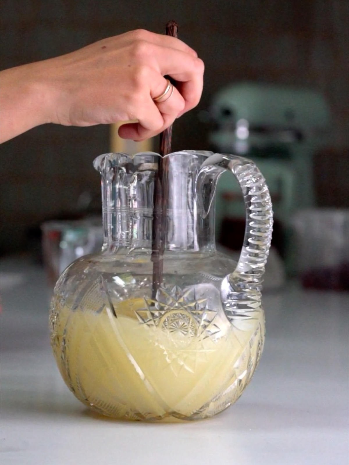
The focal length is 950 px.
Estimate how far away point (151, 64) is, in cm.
74.3
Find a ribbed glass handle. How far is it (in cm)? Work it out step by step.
Location: (253, 216)
Edges: (234, 155), (259, 289)
Size in pixels = √((259 - 234)² + (289 - 155)²) = 136 px
Actual size ≈ 10.1 cm
Depth = focal length × actual size / size in pixels = 950 × 10.1 / 136 = 70.6 cm
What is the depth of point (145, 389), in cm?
69.4
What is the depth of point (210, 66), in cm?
187.0
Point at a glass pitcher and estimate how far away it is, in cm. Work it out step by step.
Location: (187, 301)
Edges: (133, 418), (200, 152)
Size in pixels = √((200 - 133)² + (418 - 152)²) = 274 px
Actual size ≈ 20.4 cm
Depth = focal length × actual size / size in pixels = 950 × 20.4 / 274 = 70.7 cm
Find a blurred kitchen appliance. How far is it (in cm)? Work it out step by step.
Location: (270, 145)
Edges: (263, 84), (288, 269)
Size in pixels = √((288 - 263)² + (269 - 84)²) = 187 px
Actual size ≈ 36.7 cm
Depth = focal length × actual size / size in pixels = 950 × 36.7 / 187 = 186.4 cm
